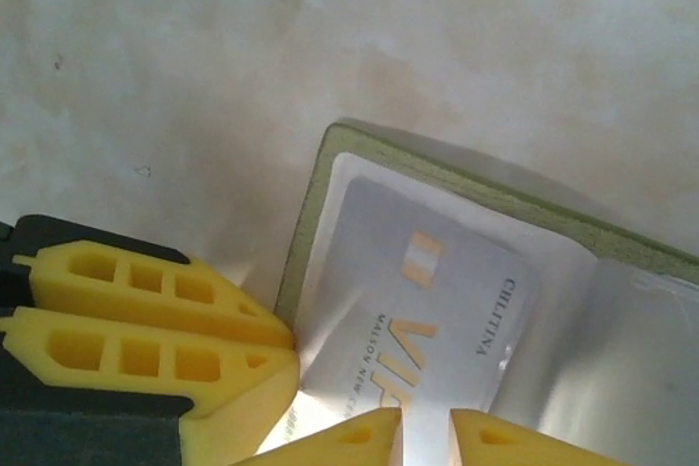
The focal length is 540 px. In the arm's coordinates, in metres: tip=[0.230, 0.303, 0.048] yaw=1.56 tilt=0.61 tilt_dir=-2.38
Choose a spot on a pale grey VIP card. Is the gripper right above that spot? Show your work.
Pale grey VIP card: pixel (425, 301)
Where the gripper would land: (487, 384)
Gap right in the picture ≈ -0.016 m
Gap up in the picture ≈ 0.017 m
Picture right, in the arm's axes = (cos(yaw), sin(yaw)) = (cos(1.56), sin(1.56)) = (0.011, 1.000)
Picture up, in the arm's axes = (-sin(yaw), cos(yaw)) = (-1.000, 0.011)
Move = gap right × picture right + gap up × picture up = -0.016 × (0.011, 1.000) + 0.017 × (-1.000, 0.011) = (-0.017, -0.016) m
Goal = tip + move = (0.230, 0.303) + (-0.017, -0.016) = (0.213, 0.287) m
Length of the move = √((-0.017)² + (-0.016)²) = 0.023 m
Lined up (within 0.02 m)? 0.023 ≥ 0.02, so no
